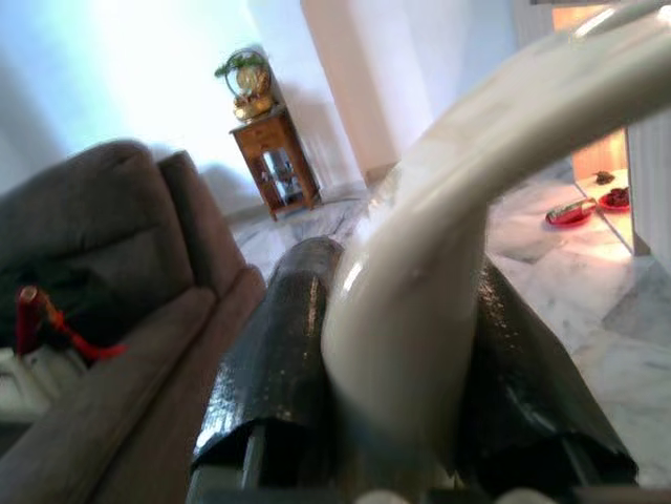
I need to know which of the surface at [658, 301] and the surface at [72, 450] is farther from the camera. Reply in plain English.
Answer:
Between the surface at [658, 301] and the surface at [72, 450], the one lying at greater depth is the surface at [658, 301].
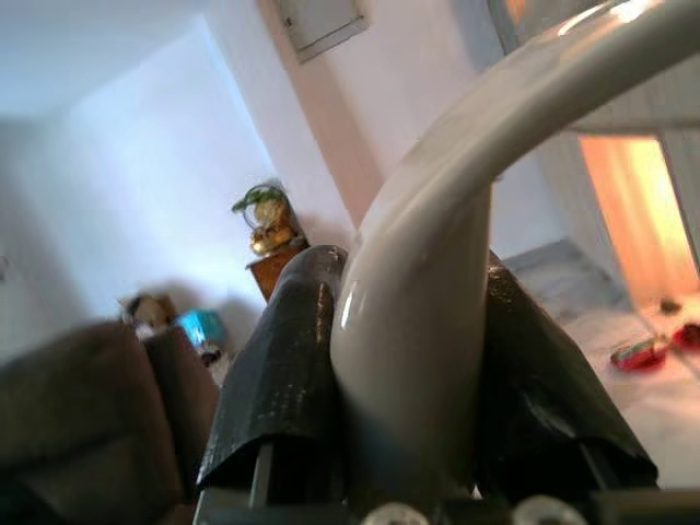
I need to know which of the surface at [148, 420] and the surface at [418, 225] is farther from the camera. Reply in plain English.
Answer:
Between the surface at [148, 420] and the surface at [418, 225], the one lying at greater depth is the surface at [148, 420].
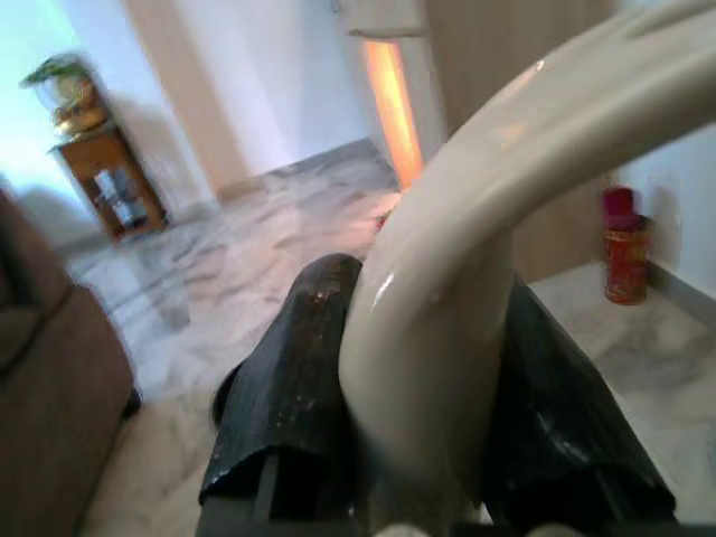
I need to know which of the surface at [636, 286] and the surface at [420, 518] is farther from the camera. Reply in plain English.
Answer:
Between the surface at [636, 286] and the surface at [420, 518], the one lying at greater depth is the surface at [636, 286].
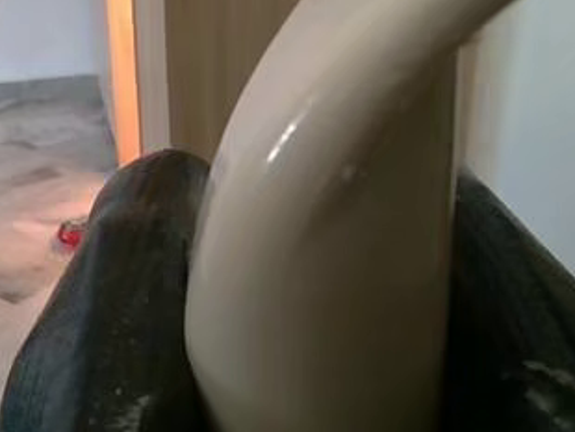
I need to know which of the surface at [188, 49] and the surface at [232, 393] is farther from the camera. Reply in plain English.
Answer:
Between the surface at [188, 49] and the surface at [232, 393], the one lying at greater depth is the surface at [188, 49].
